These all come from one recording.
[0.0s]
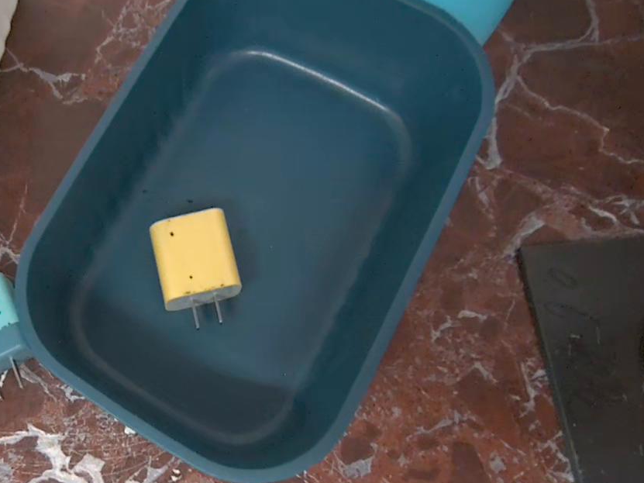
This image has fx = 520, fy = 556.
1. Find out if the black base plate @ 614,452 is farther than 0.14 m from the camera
Yes
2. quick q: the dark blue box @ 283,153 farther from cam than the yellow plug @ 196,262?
Yes
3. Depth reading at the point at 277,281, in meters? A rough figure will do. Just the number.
0.31
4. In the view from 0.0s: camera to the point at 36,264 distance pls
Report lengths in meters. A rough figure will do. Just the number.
0.22
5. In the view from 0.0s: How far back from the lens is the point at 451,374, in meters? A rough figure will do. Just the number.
0.32
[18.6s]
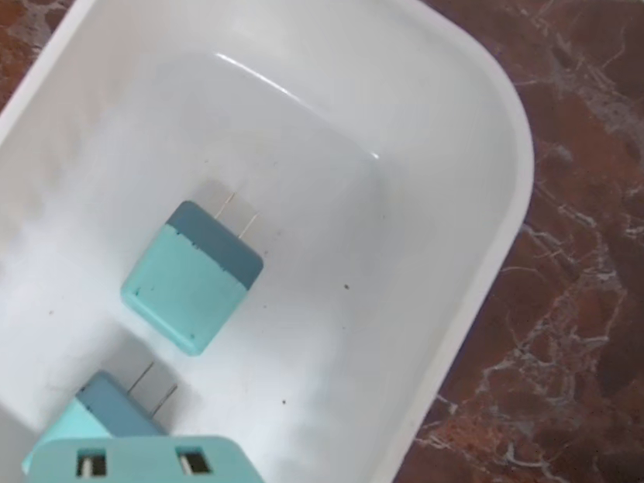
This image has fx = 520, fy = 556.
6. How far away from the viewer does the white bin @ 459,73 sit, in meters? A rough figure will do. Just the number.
0.22
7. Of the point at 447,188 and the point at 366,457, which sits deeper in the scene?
point at 447,188
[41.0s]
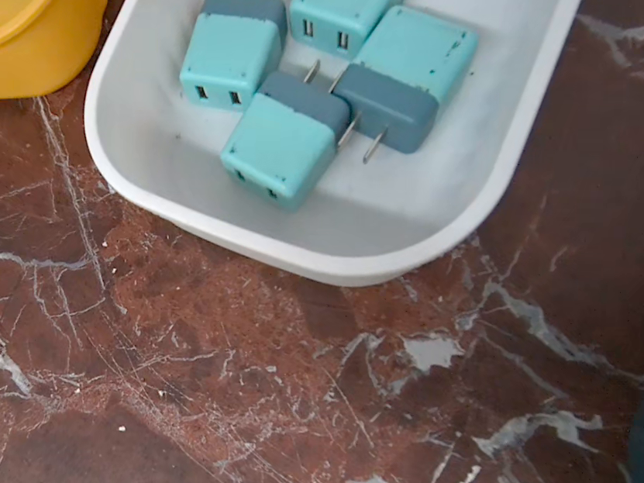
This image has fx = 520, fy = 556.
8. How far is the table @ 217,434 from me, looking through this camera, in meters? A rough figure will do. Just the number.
0.23
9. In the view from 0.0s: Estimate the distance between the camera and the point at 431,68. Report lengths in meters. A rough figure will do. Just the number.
0.33
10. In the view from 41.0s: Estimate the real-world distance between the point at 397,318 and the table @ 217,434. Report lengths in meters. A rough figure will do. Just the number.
0.09
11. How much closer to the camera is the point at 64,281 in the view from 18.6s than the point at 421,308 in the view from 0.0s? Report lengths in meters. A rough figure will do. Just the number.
0.13
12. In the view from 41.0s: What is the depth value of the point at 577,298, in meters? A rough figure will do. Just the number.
0.25
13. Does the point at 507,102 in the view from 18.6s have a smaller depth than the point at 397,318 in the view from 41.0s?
Yes
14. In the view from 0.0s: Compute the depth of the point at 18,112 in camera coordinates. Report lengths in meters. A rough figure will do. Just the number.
0.31
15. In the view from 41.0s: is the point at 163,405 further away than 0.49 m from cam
No
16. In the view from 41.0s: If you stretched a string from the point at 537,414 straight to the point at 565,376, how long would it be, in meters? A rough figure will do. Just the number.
0.02
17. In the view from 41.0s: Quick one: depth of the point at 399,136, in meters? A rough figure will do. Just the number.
0.26
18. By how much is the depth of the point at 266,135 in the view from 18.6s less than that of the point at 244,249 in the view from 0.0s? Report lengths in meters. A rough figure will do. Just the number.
0.06
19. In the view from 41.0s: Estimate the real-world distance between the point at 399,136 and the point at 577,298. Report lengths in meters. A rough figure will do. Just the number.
0.09
